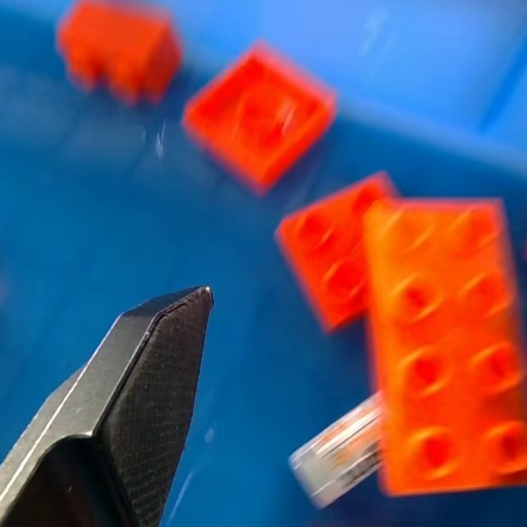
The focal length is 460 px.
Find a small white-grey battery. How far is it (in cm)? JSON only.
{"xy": [337, 460], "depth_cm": 11.6}
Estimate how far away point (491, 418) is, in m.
0.10
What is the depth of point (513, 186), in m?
0.15
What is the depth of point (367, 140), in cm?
15.8
